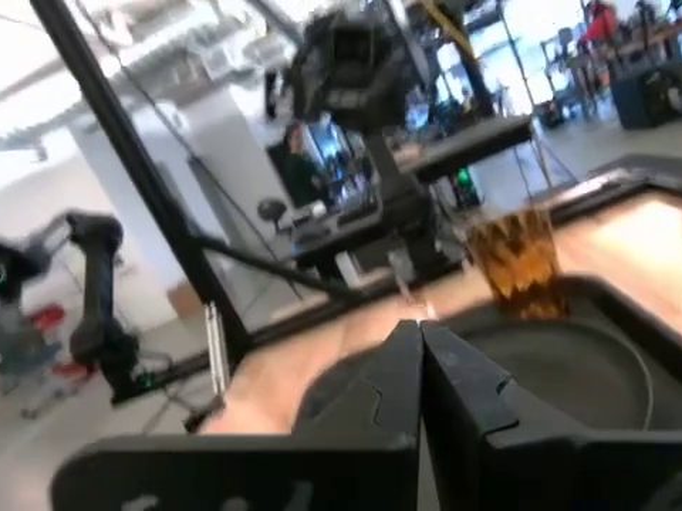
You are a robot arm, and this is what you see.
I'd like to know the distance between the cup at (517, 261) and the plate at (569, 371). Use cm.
My estimate is 13.1 centimetres.
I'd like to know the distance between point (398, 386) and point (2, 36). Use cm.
My estimate is 556.6 centimetres.
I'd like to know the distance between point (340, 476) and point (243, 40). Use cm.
My estimate is 553.0 centimetres.
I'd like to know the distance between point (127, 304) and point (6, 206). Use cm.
My estimate is 151.5 centimetres.
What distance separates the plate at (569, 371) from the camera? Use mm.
Around 374 millimetres.
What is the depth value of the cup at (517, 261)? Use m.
Roughly 0.467 metres from the viewpoint.
